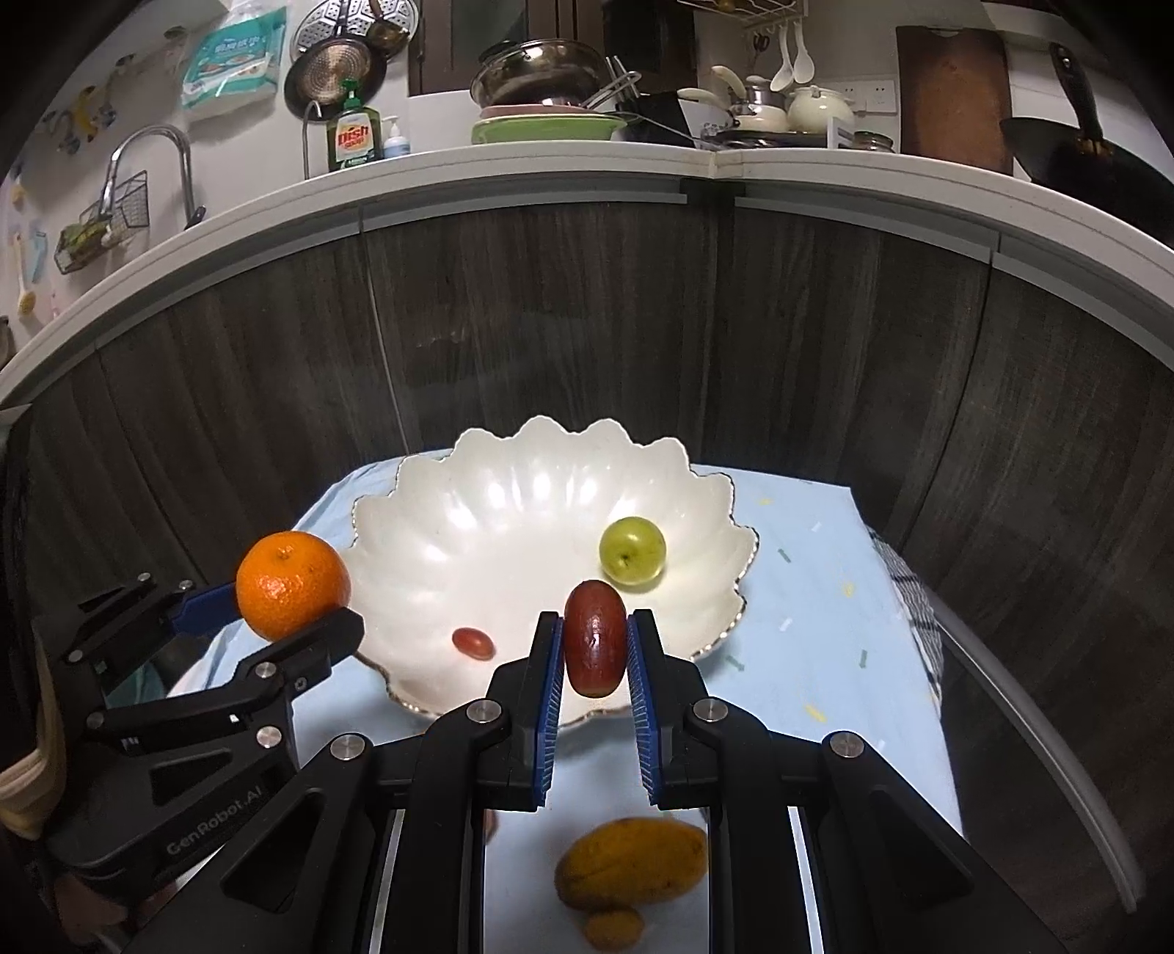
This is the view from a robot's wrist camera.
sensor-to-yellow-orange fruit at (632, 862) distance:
6.1 inches
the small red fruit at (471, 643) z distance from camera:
10.8 inches
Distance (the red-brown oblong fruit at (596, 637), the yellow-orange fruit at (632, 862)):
5.3 inches
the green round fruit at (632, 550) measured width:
1.8 inches
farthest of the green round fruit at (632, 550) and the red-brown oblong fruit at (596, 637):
the green round fruit
